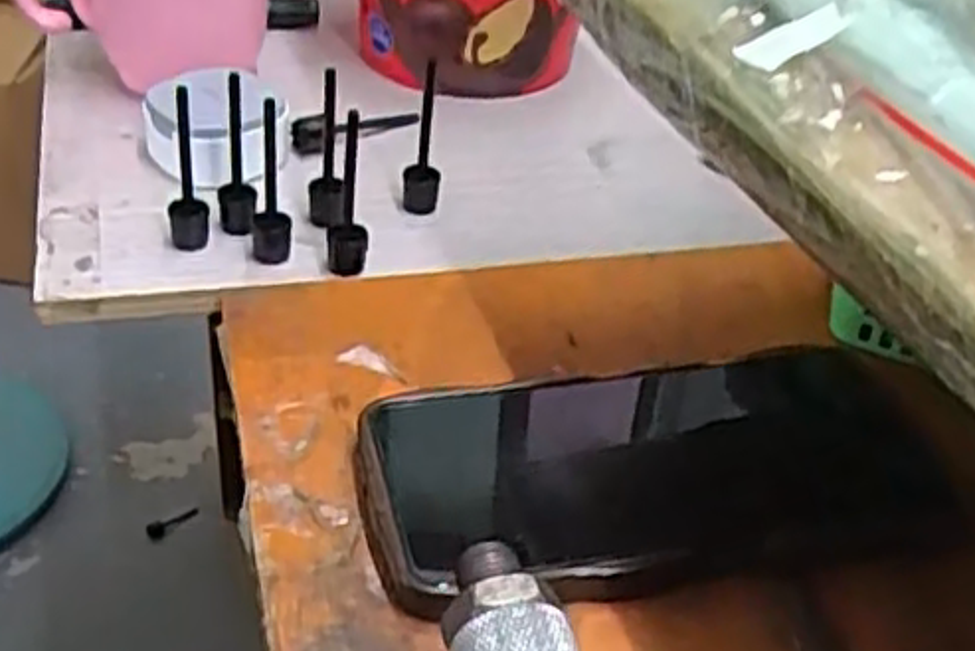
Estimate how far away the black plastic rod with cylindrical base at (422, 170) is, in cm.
46.1
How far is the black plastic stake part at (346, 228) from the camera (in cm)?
42.4
